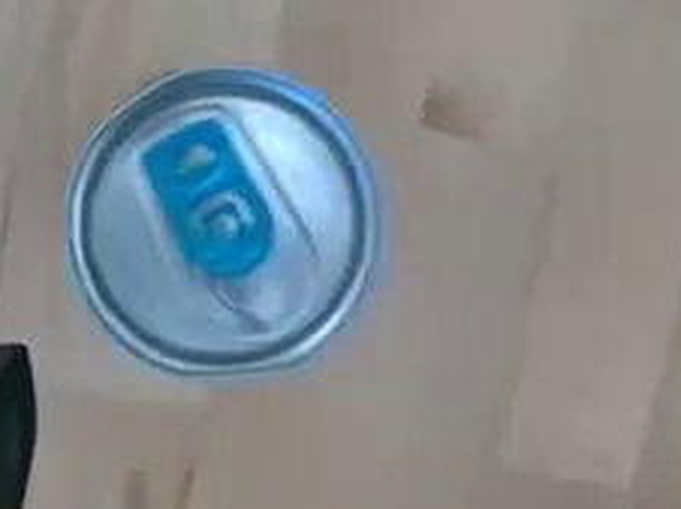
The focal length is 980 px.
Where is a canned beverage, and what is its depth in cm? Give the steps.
Position in the image: (224, 200)
Edges: (67, 222), (381, 222)
Size in the image = 381 − 67 = 314 px
Physical size ≈ 9.2 cm
Distance = focal length × physical size ÷ size in the image = 980 × 9.2 ÷ 314 = 28.7 cm
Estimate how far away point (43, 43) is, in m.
0.279
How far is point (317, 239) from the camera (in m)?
0.294
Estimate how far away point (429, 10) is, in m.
0.289
